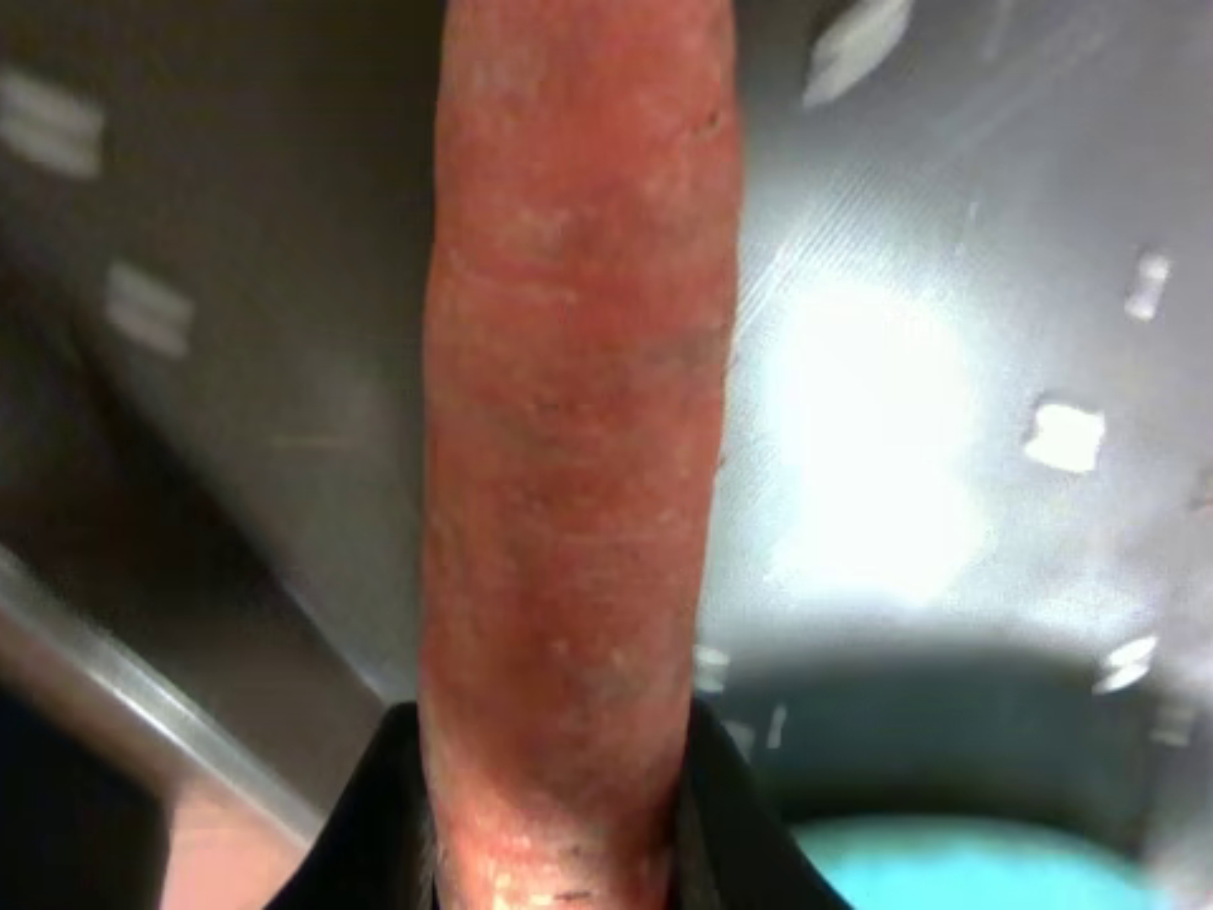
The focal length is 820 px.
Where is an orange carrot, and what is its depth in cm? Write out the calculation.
Position in the image: (572, 430)
Edges: (425, 446), (716, 461)
Span in the image = √((716 − 425)² + (461 − 446)²) = 291 px
Real span ≈ 2.0 cm
Distance from the camera = focal length × real span ÷ span in the image = 820 × 2.0 ÷ 291 = 5.6 cm
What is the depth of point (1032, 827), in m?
0.121
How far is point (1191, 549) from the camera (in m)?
0.081
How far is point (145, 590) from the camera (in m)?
0.090
